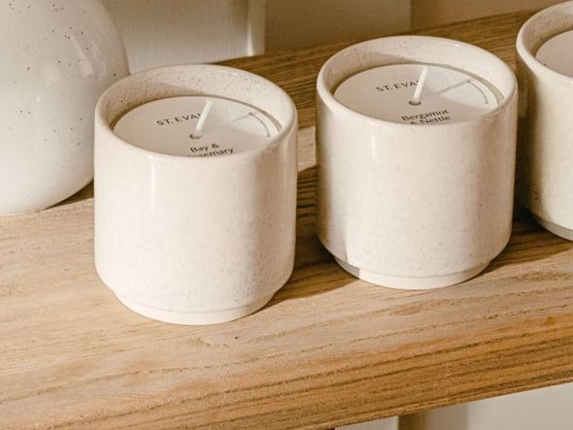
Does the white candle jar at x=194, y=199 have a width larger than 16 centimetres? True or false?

False

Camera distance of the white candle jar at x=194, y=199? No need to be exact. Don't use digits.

Eighty-nine centimetres

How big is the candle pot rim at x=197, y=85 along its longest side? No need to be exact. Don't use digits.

Nine centimetres

